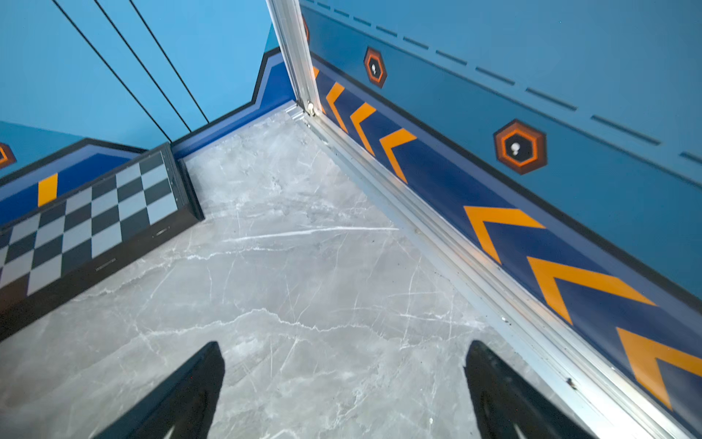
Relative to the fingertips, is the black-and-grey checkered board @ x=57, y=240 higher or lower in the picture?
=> higher
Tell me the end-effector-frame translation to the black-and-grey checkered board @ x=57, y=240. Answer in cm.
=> left by 38.1, then down by 8.5, then forward by 21.0
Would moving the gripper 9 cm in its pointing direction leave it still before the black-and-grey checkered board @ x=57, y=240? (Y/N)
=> Y
